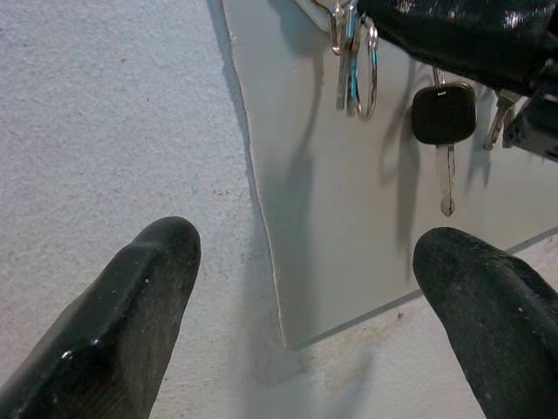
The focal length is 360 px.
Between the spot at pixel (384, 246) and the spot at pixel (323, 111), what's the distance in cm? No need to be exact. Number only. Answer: 10
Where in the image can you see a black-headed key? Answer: (445, 113)
